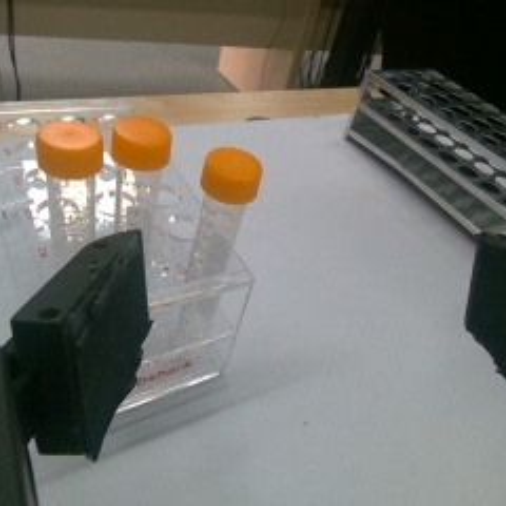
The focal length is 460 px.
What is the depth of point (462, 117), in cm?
39.7
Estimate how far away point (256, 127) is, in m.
0.45
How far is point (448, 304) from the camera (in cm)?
32.0
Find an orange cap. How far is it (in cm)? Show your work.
Location: (232, 169)
Endpoints: (203, 168), (258, 182)
Size in the image = sqrt((258 - 203)^2 + (182 - 168)^2) = 57 px
True size: about 2.0 cm
Distance from the camera = focal length * true size / size in the image = 460 * 2.0 / 57 = 16.1 cm
